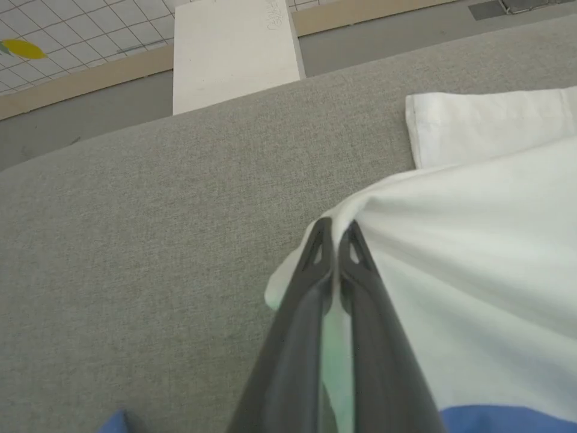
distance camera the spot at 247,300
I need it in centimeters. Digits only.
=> 15.9
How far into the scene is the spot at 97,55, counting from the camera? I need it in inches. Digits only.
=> 28.0
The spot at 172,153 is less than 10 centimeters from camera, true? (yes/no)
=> No.
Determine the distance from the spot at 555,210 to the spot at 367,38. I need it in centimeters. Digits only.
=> 67.0
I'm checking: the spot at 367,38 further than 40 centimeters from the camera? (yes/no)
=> Yes.
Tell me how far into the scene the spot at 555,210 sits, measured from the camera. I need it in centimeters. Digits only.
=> 13.7
